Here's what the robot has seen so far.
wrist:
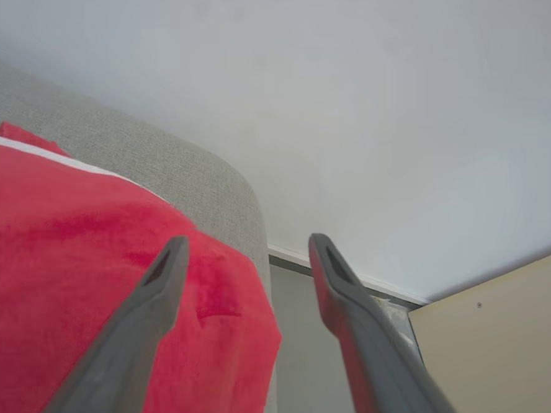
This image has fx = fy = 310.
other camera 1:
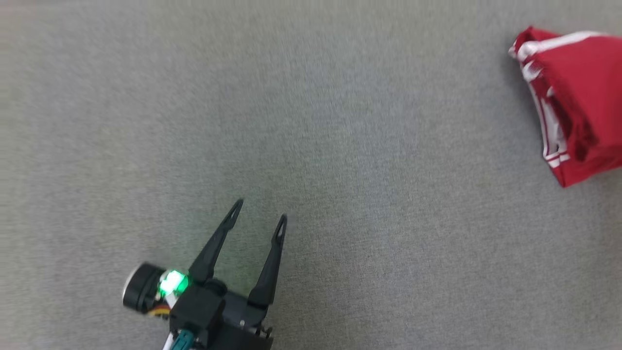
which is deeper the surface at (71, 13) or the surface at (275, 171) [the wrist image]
The surface at (275, 171)

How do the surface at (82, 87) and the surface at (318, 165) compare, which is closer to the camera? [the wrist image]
The surface at (82, 87)

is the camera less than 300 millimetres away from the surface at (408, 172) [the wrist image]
Nope

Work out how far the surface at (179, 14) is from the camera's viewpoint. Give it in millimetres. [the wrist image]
Approx. 361 millimetres

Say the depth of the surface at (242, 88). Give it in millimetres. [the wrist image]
Approx. 423 millimetres

